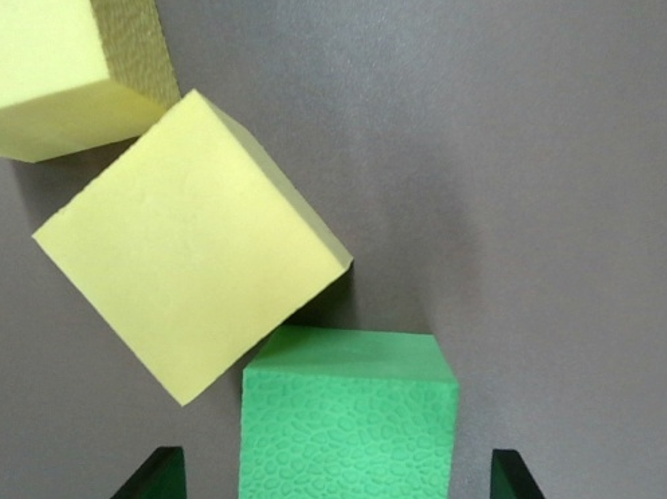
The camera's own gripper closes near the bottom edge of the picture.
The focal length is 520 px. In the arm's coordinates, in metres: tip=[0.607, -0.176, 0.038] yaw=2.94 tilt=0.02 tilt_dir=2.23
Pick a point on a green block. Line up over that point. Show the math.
Green block: at (346, 458)
Where the gripper would land: (338, 478)
Offset right in the image ≈ 0.004 m
Offset up in the image ≈ 0.016 m
Image right, in the arm's axes = (cos(yaw), sin(yaw)) = (cos(2.94), sin(2.94)) = (-0.980, 0.200)
Image up, in the arm's axes = (-sin(yaw), cos(yaw)) = (-0.200, -0.980)
Move = offset right × image right + offset up × image up = 0.004 × (-0.980, 0.200) + 0.016 × (-0.200, -0.980) = (-0.007, -0.015) m
New position = tip + move = (0.607, -0.176) + (-0.007, -0.015) = (0.600, -0.191) m
Distance to move = √((-0.007)² + (-0.015)²) = 0.017 m
Already lined up (within 0.02 m)? 0.017 < 0.02, so yes
